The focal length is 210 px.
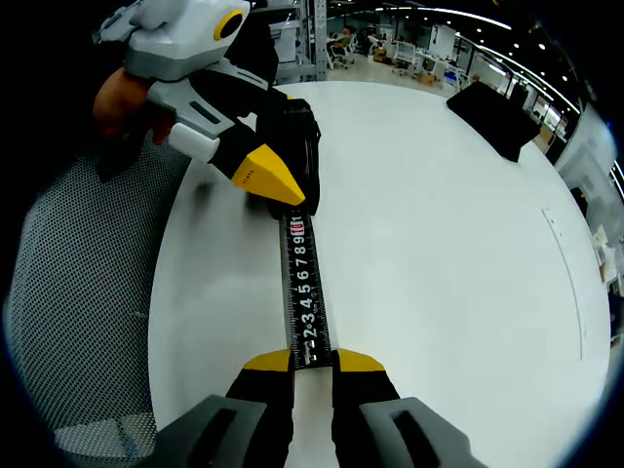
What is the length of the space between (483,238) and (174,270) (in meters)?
0.310

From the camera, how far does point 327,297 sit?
0.146 meters

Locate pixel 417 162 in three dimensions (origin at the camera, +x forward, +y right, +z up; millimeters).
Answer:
(214, 127, 104)

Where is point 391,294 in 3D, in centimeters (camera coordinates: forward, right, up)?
(14.5, 5.8, -3.6)

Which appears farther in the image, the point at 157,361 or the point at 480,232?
the point at 480,232

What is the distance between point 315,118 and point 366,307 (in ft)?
0.912

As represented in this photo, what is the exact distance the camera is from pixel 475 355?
0.114 metres

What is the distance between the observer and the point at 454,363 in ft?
0.375

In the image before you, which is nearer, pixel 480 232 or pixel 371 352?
pixel 371 352

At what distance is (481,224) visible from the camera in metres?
0.172

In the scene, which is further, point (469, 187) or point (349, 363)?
point (469, 187)

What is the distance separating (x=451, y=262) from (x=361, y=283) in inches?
3.48

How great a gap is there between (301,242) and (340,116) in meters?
0.246

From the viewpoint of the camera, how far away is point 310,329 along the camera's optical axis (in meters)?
0.110

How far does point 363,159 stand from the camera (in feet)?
0.706

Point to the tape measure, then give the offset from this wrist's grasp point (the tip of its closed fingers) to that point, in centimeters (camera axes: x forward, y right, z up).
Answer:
(292,136), offset (1.2, -1.9, 14.4)

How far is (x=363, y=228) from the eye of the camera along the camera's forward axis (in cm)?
17.3

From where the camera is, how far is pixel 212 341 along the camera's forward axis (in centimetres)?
13.0

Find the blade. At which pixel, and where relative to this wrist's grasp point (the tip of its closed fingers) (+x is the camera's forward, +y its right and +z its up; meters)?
(301, 283), offset (-0.003, -0.011, 0.040)
